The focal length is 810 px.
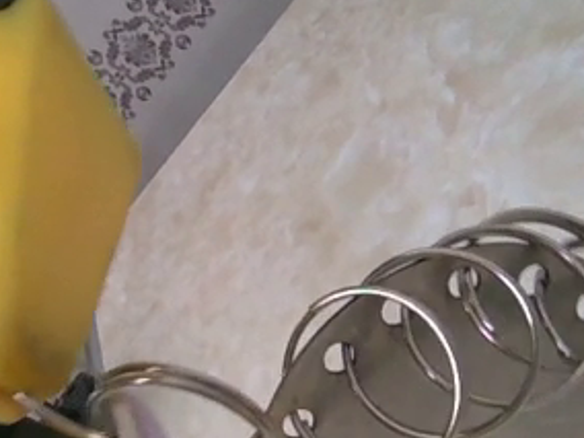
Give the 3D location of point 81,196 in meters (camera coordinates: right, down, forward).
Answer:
(-0.022, -0.002, 0.084)

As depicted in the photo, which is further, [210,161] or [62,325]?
[210,161]

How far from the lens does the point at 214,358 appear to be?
1.588ft

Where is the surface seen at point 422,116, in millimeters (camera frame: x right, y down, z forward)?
(70, -56, 464)

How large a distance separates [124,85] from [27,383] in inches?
27.26

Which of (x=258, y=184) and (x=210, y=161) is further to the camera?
(x=210, y=161)

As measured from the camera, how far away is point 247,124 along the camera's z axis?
0.64m

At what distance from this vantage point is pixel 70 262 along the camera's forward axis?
8.3 centimetres

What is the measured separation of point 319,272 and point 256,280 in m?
0.06

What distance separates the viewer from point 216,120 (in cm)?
69.0

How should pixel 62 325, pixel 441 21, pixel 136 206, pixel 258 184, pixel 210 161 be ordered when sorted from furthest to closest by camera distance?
pixel 136 206 → pixel 210 161 → pixel 258 184 → pixel 441 21 → pixel 62 325

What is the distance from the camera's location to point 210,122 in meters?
0.70

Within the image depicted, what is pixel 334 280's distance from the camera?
1.444 ft

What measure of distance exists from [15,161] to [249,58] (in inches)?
25.61

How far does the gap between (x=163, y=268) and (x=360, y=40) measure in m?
0.22

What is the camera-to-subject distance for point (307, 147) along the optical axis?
1.788ft

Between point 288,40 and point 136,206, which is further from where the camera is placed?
point 136,206

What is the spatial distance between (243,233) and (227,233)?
22 millimetres

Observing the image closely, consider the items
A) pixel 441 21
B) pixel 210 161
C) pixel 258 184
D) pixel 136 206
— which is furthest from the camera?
pixel 136 206

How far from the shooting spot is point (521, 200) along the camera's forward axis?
37.1 cm

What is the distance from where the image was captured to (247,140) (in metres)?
0.62

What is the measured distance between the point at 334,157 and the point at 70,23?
0.32 metres

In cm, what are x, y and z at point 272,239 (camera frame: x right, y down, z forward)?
(-1.3, 1.3, 51.2)
